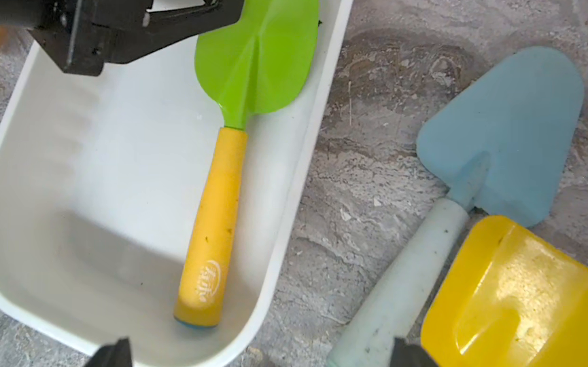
closest to cam between the spot at pixel [20, 97] and the spot at pixel [83, 106]? Answer in JSON. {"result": "spot at pixel [20, 97]"}
More than 20 inches between the camera and the spot at pixel [468, 311]? Answer in JSON. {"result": false}
From the camera's point of view, is the spot at pixel [65, 17] more than 9 inches away? Answer in JSON. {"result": false}
Could you estimate how far the spot at pixel [108, 341] is from the camera? (Unit: inches) Answer in JSON. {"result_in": 8.8}
In the actual world, the spot at pixel [348, 199] is how far from the spot at pixel [108, 341]? (Unit: inches) Answer in JSON. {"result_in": 5.7}
How long would a straight line from the spot at pixel [468, 311] to the spot at pixel [65, 17] be? (Unit: inches) Answer in JSON. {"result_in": 9.1}
Please tell me the depth of the spot at pixel [166, 182] as seen from the camera. (Unit: inches) Answer in JSON. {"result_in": 11.3}
How far would I have to move to get from the spot at pixel [20, 97] to the spot at pixel [166, 182] in a straight line? (Unit: inches) Answer in JSON. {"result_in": 3.7}
